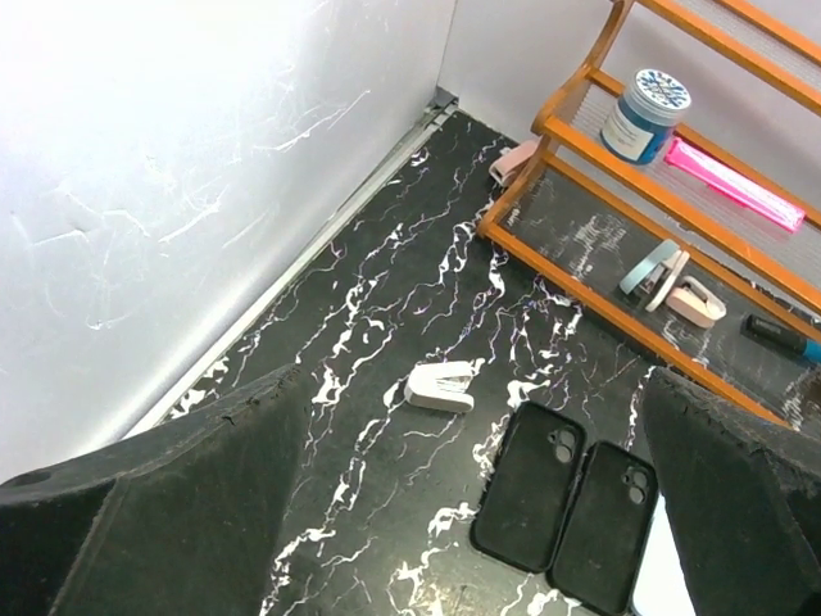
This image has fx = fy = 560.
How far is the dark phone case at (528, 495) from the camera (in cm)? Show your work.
Real size ≈ 15.2 cm
Endpoints: (505, 561), (559, 414)
Apparent size = √((559 − 505)² + (561 − 414)²) = 157 px
Depth = focal length × real size / apparent size = 560 × 15.2 / 157 = 54.2 cm
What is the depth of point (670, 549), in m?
0.52
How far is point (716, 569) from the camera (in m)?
0.10
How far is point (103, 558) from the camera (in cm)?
6.9
